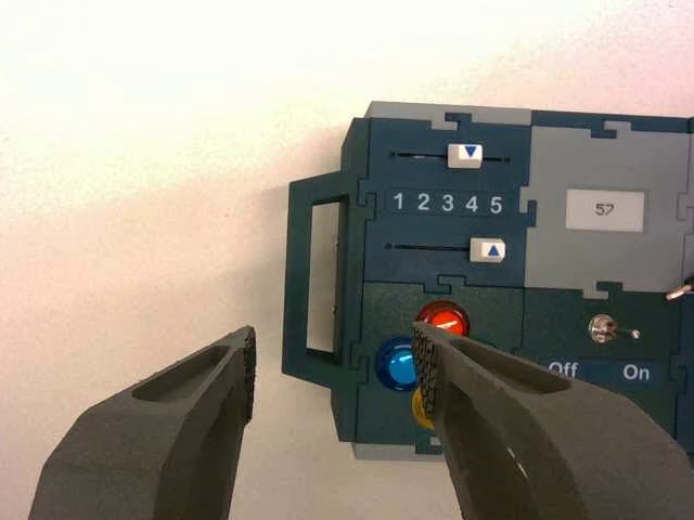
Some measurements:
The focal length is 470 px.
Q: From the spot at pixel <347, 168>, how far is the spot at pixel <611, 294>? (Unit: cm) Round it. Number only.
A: 18
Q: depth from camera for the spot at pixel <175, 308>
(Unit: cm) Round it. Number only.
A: 35
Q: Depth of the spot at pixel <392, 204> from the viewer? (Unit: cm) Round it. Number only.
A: 29
